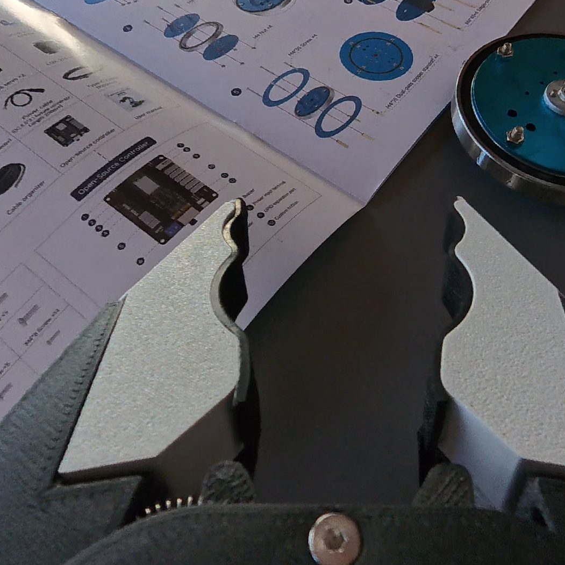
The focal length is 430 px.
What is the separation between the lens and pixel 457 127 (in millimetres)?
173

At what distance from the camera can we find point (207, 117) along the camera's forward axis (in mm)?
212

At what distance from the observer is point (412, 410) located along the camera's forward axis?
153 mm

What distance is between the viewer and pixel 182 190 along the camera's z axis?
0.600ft

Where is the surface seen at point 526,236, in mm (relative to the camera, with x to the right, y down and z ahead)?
(104, -20, 171)

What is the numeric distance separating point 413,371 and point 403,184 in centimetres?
8.3

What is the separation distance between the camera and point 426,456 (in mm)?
145

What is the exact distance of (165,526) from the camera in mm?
57

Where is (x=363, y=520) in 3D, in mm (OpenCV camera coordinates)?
(10, 28, 54)

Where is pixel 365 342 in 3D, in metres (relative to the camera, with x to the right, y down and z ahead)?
(0.032, 0.022, 0.164)

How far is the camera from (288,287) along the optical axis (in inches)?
6.93

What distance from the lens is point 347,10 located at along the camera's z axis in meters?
0.236

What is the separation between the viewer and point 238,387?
77mm
